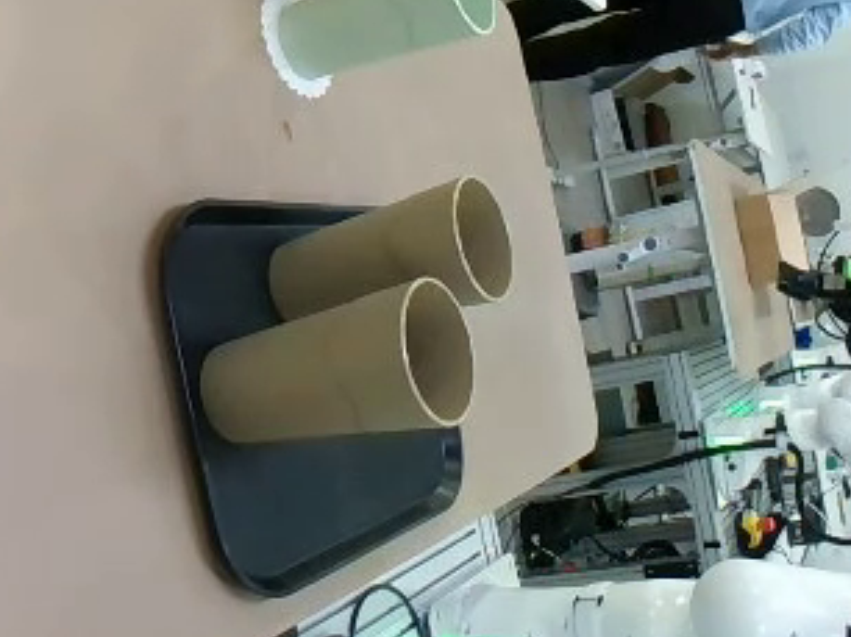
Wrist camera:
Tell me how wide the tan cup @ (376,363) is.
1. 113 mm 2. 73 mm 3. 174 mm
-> 2
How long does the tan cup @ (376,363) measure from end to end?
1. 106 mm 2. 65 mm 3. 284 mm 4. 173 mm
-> 4
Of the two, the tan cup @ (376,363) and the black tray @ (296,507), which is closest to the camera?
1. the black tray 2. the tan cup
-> 2
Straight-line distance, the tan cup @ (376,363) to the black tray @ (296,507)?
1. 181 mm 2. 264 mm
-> 1
